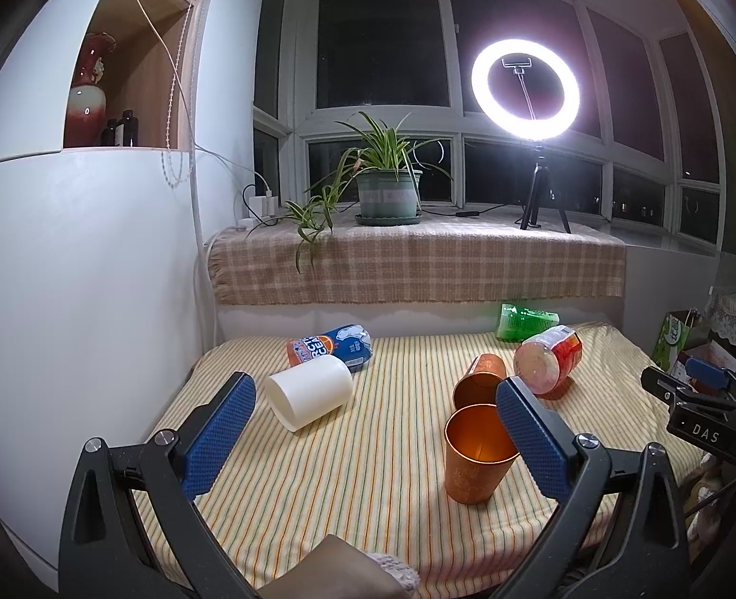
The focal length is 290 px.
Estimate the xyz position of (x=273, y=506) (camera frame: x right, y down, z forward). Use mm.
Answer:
(-94, 204, 223)

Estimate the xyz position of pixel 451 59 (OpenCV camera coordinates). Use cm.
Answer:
(37.6, -108.4, 94.5)

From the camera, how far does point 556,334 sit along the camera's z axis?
359mm

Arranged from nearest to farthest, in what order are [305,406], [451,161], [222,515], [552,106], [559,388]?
[222,515], [305,406], [559,388], [552,106], [451,161]

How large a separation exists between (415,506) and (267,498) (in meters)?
0.15

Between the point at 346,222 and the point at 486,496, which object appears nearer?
the point at 486,496

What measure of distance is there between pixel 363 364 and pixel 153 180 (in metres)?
0.48

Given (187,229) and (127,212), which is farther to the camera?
(187,229)

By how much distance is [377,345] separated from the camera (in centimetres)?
52.5

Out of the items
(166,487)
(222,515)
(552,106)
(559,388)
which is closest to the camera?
(166,487)

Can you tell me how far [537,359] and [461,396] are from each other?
0.12 meters

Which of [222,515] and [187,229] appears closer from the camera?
[222,515]

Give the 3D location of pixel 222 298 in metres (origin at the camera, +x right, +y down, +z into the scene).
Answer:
(-0.307, -0.001, 0.562)

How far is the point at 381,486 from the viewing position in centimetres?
25.1

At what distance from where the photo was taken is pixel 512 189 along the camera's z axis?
1.19 metres

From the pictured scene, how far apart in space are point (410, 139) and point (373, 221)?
2.545 ft

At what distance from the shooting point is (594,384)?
0.35 meters

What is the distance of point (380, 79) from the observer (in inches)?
40.37

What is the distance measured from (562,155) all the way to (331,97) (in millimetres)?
1166

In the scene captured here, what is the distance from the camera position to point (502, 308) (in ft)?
1.63

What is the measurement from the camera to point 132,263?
1.116ft

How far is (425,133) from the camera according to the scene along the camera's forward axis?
3.599 feet

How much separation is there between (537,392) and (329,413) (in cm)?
29.0
